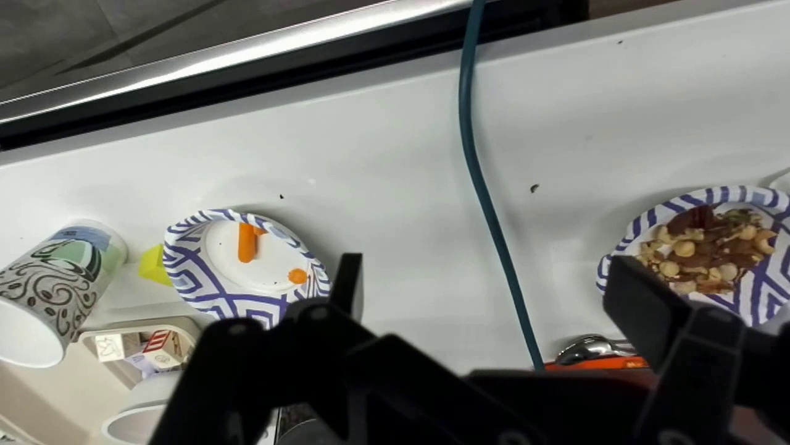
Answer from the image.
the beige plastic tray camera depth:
50 cm
